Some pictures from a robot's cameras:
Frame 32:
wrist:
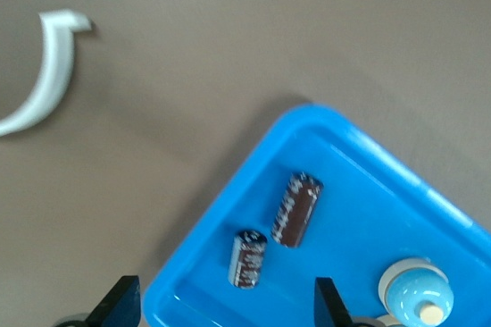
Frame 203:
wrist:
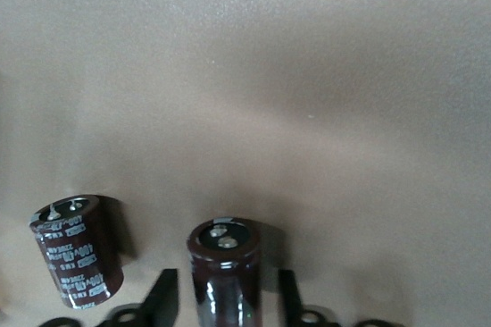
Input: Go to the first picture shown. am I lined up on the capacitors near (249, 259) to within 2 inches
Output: yes
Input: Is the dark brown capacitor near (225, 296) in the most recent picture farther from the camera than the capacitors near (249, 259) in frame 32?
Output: no
